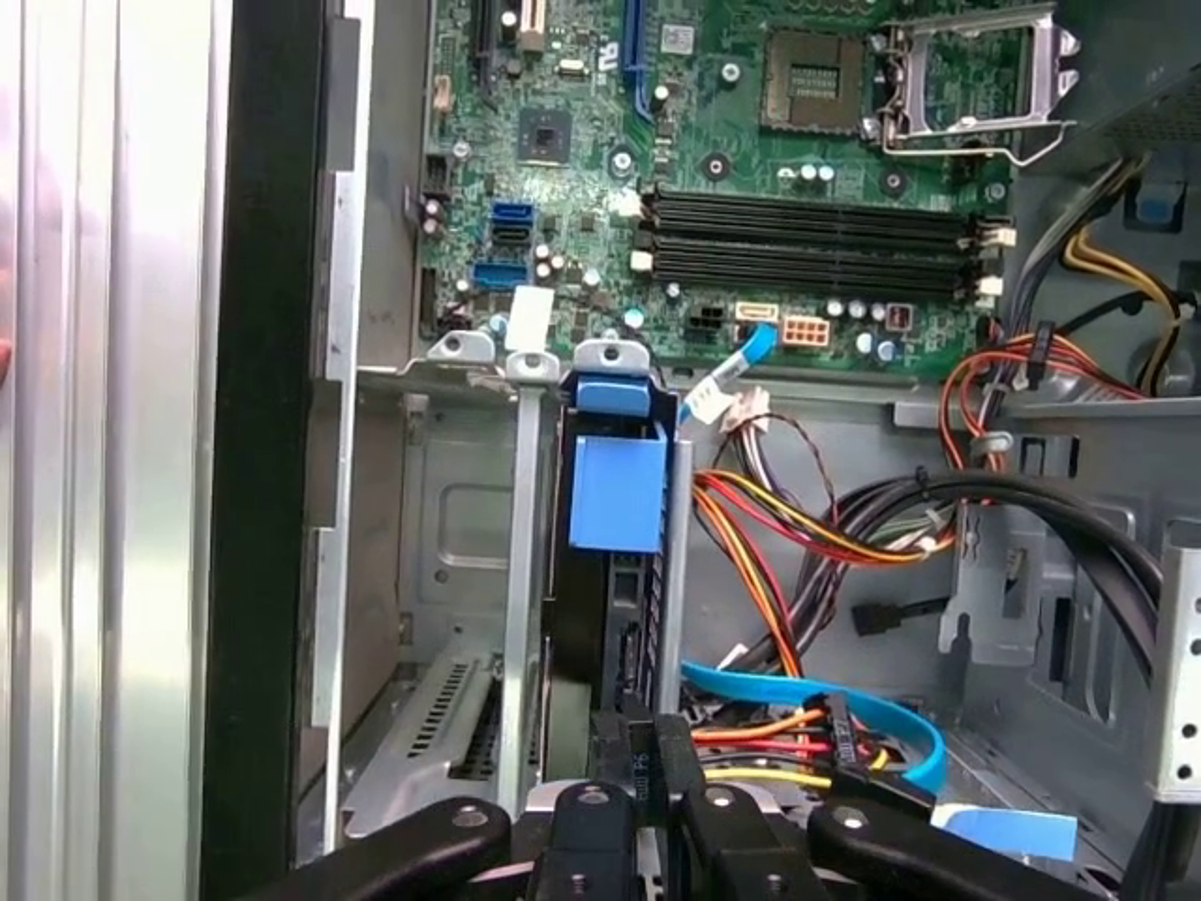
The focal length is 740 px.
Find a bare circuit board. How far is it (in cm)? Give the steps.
Location: (668, 164)
Endpoints: (423, 189), (1008, 189)
Span in pixels = 1008 - 423 = 585 px
Real span ≈ 24.2 cm
Distance from the camera = focal length · real span / span in pixels = 740 · 24.2 / 585 = 30.6 cm
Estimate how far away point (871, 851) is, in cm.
9.6
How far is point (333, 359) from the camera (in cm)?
15.9
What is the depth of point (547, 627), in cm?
17.7
